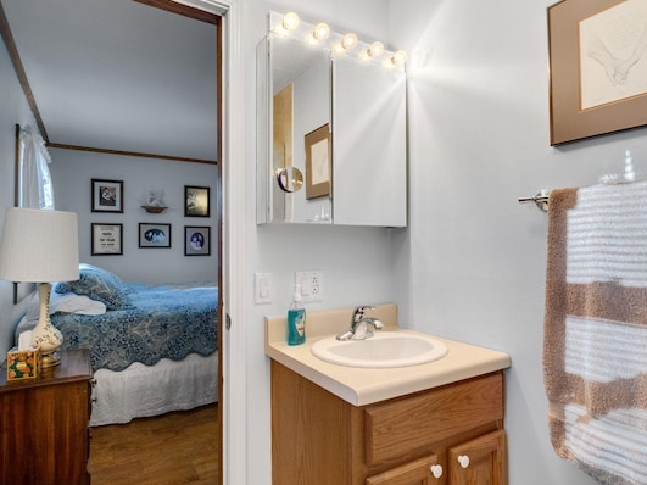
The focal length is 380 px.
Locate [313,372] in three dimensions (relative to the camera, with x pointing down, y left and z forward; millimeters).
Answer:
(385, 31, 1142)

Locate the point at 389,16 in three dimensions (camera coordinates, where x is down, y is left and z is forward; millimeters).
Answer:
(-1040, -299, 1778)

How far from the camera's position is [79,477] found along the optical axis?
1.74m

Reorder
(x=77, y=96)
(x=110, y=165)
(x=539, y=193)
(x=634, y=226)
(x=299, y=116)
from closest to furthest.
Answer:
(x=634, y=226)
(x=539, y=193)
(x=299, y=116)
(x=77, y=96)
(x=110, y=165)

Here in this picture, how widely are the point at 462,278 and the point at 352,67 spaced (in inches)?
36.8

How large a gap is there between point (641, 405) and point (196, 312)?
8.42 ft

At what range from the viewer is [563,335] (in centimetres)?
107

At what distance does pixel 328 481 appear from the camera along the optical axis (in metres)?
1.11

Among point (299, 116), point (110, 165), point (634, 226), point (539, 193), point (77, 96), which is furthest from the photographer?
point (110, 165)

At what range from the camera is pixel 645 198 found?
3.06 ft

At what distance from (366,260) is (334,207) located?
0.34m

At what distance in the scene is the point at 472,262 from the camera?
143 centimetres

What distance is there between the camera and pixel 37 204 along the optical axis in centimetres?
277

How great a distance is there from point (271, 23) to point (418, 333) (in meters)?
1.34

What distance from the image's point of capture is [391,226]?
165 cm

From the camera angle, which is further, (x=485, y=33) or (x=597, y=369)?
(x=485, y=33)

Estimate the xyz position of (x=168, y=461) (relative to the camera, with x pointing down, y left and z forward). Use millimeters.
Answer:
(1249, 886, 2153)

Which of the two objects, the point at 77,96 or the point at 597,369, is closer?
the point at 597,369

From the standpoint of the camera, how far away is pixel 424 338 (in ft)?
4.96

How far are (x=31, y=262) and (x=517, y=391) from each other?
1996 mm

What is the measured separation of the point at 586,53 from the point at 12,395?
96.2 inches

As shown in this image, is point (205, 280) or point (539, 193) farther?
point (205, 280)

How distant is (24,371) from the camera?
5.51 feet
